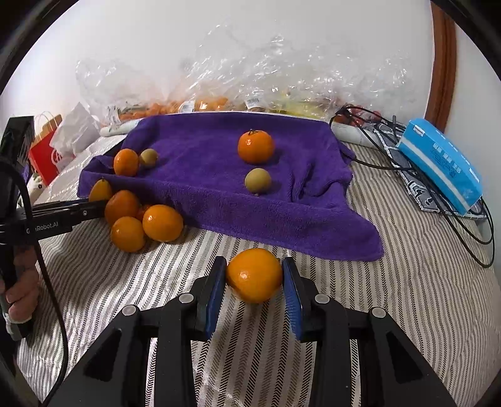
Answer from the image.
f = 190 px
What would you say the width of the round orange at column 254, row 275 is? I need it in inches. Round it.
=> 1 inch
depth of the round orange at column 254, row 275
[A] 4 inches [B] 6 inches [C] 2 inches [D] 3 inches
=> A
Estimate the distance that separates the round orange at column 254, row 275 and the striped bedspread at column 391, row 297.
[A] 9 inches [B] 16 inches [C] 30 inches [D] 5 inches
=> D
